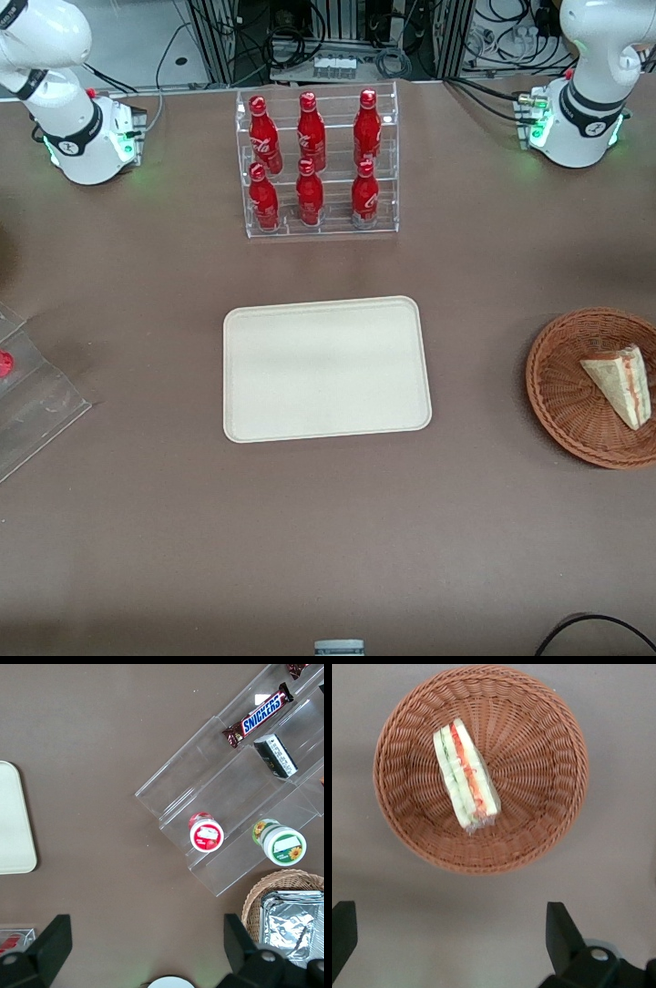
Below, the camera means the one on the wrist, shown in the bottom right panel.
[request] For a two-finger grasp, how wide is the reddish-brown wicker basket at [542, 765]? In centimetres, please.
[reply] Maybe 29.1 centimeters.
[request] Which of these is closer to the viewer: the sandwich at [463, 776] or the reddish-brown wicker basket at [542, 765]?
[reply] That's the sandwich.
